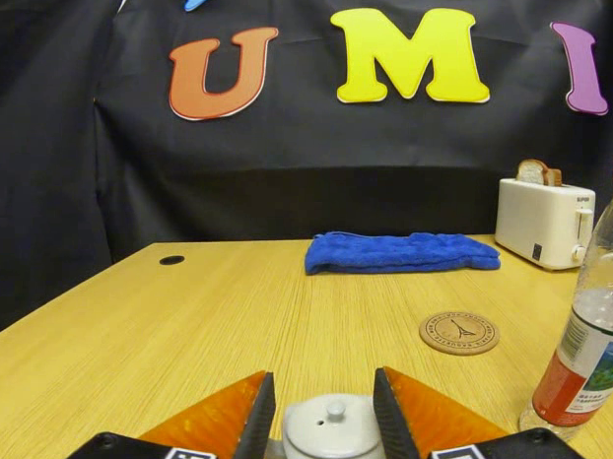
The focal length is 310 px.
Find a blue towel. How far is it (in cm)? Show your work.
Location: (399, 251)
Edges: (305, 253), (497, 251)
Apparent size = √((497 − 305)² + (253 − 251)²) = 192 px
Physical size ≈ 33.6 cm
Distance = focal length × physical size ÷ apparent size = 310 × 33.6 ÷ 192 = 54.2 cm
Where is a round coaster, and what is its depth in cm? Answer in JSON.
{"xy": [458, 332], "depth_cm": 29.9}
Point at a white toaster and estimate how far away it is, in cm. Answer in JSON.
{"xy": [545, 222], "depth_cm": 42.7}
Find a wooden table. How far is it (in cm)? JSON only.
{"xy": [143, 350], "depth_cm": 28.2}
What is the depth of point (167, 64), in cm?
63.4
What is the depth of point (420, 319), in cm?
34.4
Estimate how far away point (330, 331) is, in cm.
33.1
